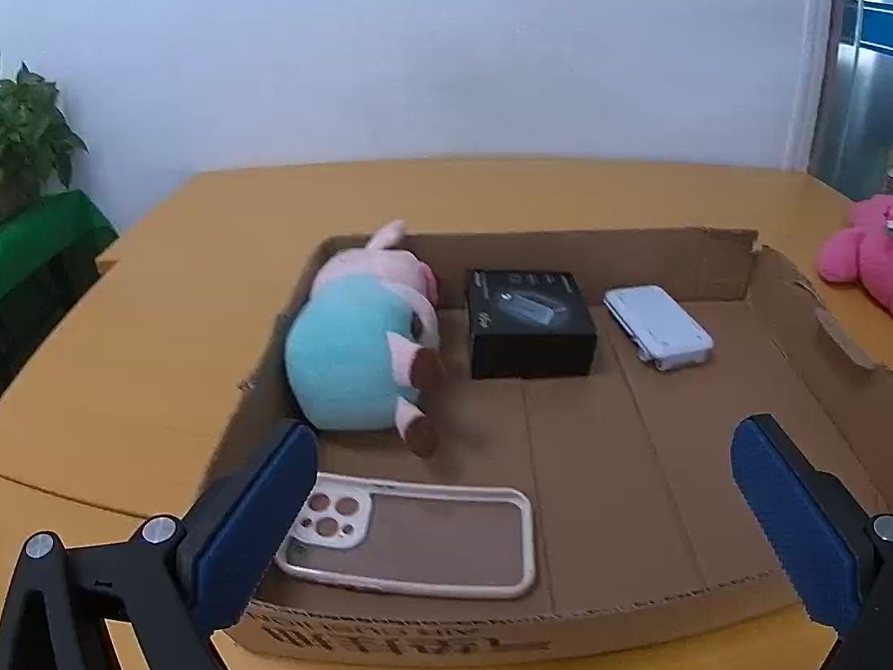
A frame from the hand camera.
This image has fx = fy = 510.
Query: Which half of the frame is the better place to drop a tool that must not touch the part of the shallow cardboard box near (873, 392), right or left? Format: JSON
Result: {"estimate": "left"}
Query: Starting from the middle of the photo, should the arm slide right or left to touch the shallow cardboard box near (873, 392)? Format: JSON
Result: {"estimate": "right"}
